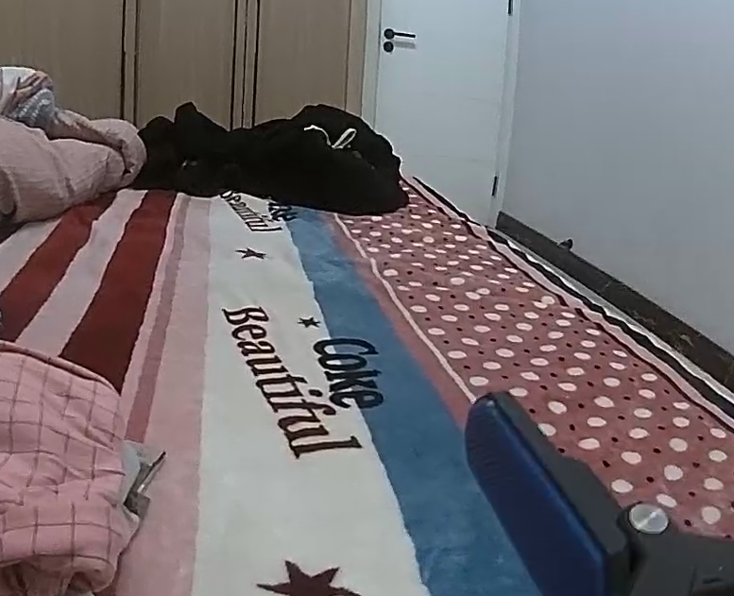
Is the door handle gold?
No, the door handle is black.
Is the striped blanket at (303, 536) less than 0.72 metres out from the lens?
Yes
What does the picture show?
A bed covered with a colourful striped and polka-dot blanket, with a black garment and pink fabrics lying on it, in a room with wooden cabinet doors and a white door.
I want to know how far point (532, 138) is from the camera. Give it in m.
The camera sees point (532, 138) at a depth of 2.86 metres.
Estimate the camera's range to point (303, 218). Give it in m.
From the viewpoint of this photo, point (303, 218) is 1.08 metres away.
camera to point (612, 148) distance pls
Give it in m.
Point (612, 148) sits 2.27 metres from the camera.
